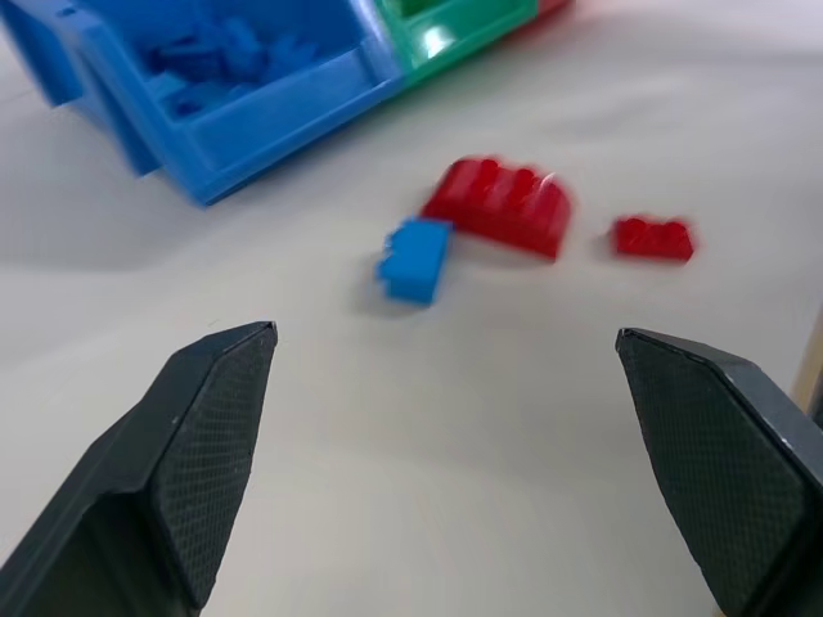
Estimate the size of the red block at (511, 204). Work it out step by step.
Actual size: about 5.8 cm
Endpoints: (440, 183), (569, 222)
Size in pixels = sqrt((569 - 440)^2 + (222 - 183)^2) = 135 px
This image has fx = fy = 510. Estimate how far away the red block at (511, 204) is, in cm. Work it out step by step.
Distance from the camera = focal length * actual size / size in pixels = 510 * 5.8 / 135 = 21.9 cm
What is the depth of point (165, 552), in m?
0.060
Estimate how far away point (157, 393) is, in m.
0.067
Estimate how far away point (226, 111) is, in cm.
20.1
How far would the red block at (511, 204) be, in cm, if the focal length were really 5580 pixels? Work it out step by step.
Distance from the camera = focal length * actual size / size in pixels = 5580 * 5.8 / 135 = 239.7 cm
